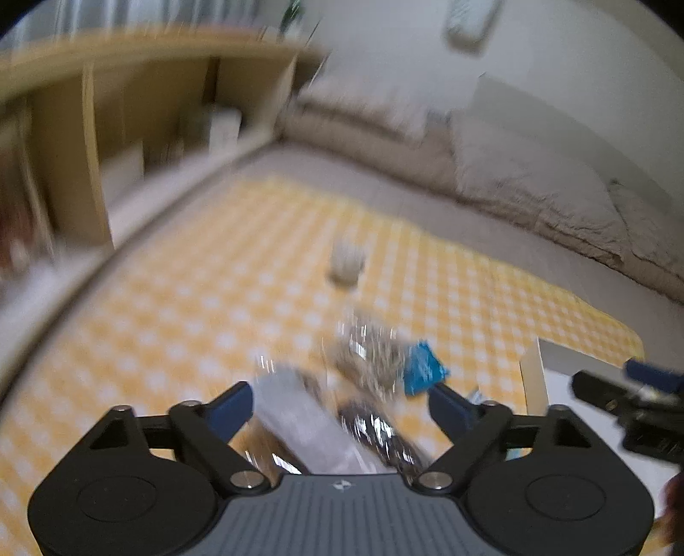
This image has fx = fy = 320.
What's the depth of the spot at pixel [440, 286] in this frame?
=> 52.2 cm.
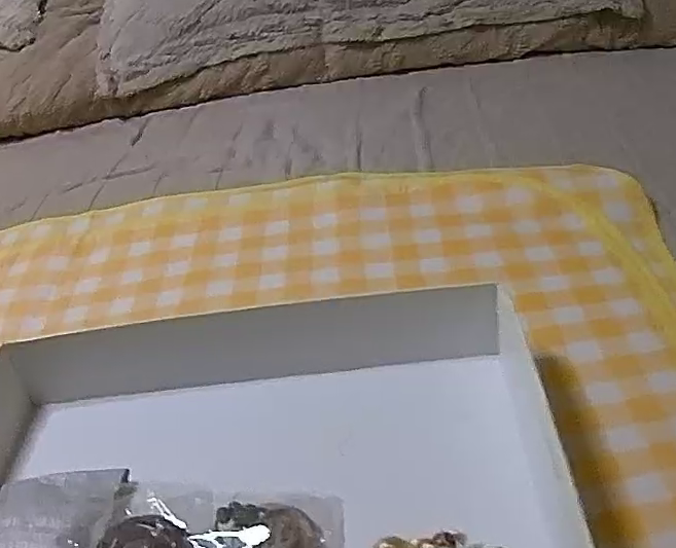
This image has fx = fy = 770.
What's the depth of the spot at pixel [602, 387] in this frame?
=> 42.0 cm.
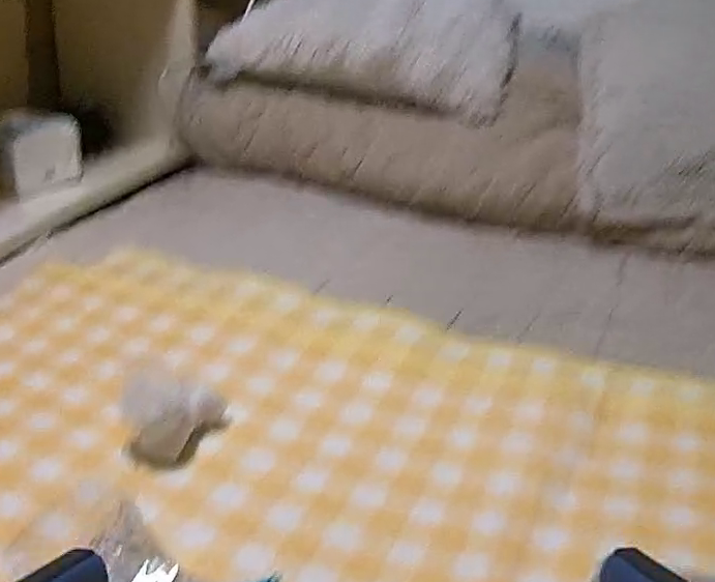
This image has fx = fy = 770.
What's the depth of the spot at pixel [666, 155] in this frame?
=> 82.1 cm.
